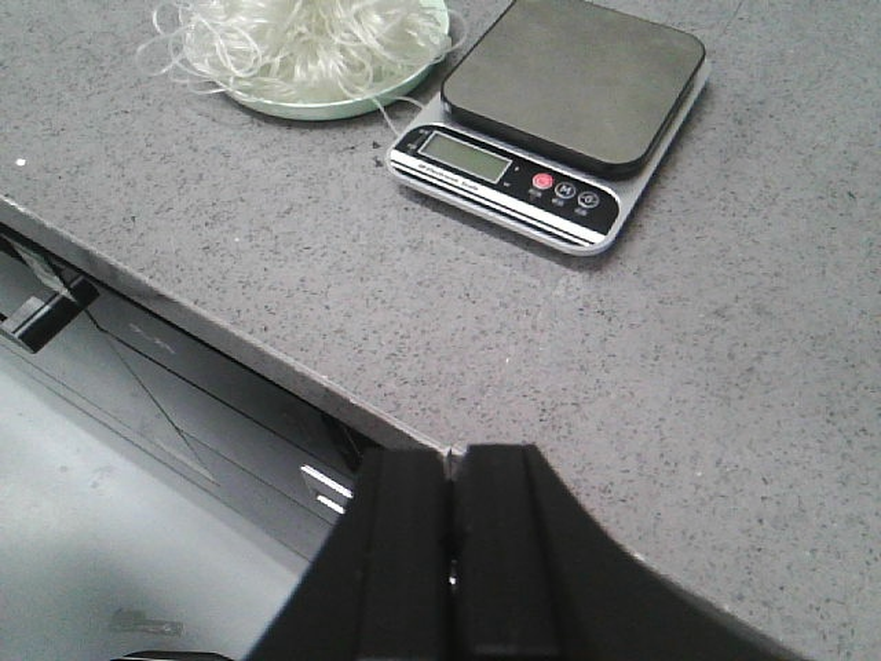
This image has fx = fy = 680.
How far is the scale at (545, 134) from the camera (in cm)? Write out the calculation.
Actual size ≈ 14.0 cm
Edge pixels: (463, 60), (654, 170)
Apparent size = √((654 − 463)² + (170 − 60)²) = 220 px
Depth = focal length × actual size / apparent size = 680 × 14.0 / 220 = 43.3 cm
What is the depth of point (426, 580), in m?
0.076
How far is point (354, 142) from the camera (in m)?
0.451
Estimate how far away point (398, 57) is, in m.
0.450
